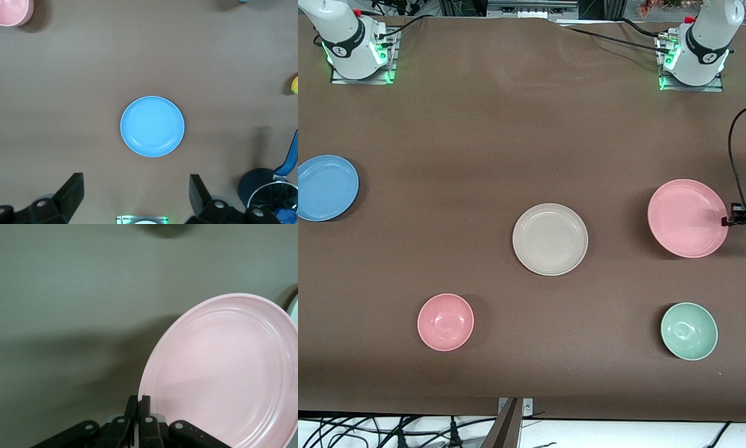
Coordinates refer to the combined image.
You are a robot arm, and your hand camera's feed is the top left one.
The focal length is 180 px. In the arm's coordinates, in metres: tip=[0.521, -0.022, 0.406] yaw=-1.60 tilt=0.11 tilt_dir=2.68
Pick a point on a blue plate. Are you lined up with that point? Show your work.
Blue plate: at (152, 126)
Where the gripper would land: (151, 103)
Offset right in the picture: about 0.002 m
Offset up in the picture: about -0.077 m
Picture right, in the arm's axes = (cos(yaw), sin(yaw)) = (cos(-1.60), sin(-1.60)) = (-0.029, -1.000)
Picture up, in the arm's axes = (-sin(yaw), cos(yaw)) = (1.000, -0.029)
Move = offset right * picture right + offset up * picture up = 0.002 * (-0.029, -1.000) + (-0.077) * (1.000, -0.029) = (-0.077, 0.000) m
Target = tip + move = (0.521, -0.022) + (-0.077, 0.000) = (0.444, -0.022) m
Distance to move = sqrt((-0.077)^2 + 0.000^2) = 0.077 m
Lined up (within 0.02 m)? 0.077 >= 0.02, so no
